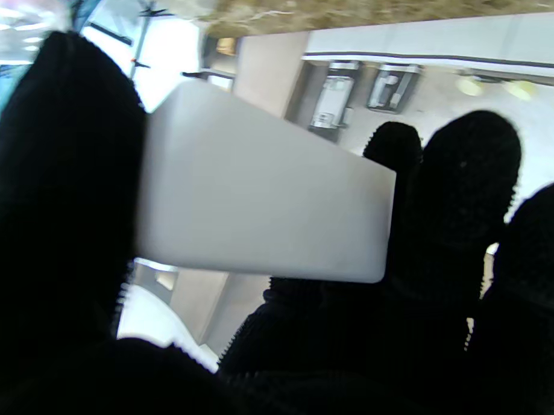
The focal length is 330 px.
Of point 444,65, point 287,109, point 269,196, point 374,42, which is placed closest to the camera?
point 269,196

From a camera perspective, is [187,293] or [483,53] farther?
[187,293]

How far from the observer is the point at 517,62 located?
1.739 ft

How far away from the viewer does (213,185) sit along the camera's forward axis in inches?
2.54

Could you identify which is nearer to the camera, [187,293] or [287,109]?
[287,109]

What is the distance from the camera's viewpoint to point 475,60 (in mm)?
576

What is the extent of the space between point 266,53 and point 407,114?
1.507 ft

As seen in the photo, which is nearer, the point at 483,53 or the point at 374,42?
the point at 483,53

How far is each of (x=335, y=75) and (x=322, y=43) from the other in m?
0.094

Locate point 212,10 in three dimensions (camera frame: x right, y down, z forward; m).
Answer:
(-0.145, -0.451, 0.779)

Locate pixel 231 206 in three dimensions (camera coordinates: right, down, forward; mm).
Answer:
(-9, 0, 66)

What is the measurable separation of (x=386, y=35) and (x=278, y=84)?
29.3 centimetres

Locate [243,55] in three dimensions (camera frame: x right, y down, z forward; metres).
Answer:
(-0.093, -0.433, 0.963)

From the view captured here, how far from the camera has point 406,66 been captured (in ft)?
2.182

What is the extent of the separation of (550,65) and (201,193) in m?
0.678

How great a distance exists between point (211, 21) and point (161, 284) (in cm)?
77.0

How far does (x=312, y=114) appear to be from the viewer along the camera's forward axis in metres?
0.812

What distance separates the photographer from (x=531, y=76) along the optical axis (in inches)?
20.13

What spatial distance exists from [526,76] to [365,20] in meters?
0.300

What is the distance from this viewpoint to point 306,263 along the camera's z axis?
76 millimetres

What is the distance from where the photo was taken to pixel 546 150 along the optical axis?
0.473 metres

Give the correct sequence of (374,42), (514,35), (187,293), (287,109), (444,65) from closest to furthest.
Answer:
(514,35) → (444,65) → (374,42) → (287,109) → (187,293)

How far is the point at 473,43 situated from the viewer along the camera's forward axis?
57.7cm
